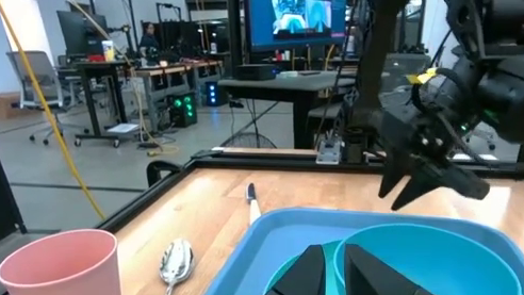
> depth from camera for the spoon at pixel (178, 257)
16.9 inches
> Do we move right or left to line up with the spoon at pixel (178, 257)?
Left
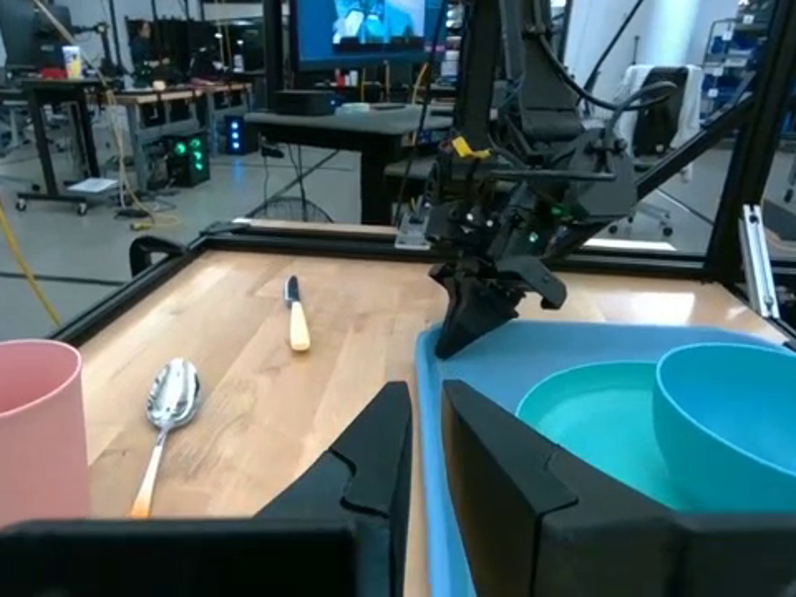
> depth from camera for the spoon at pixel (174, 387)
16.7 inches
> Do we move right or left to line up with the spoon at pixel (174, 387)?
Left
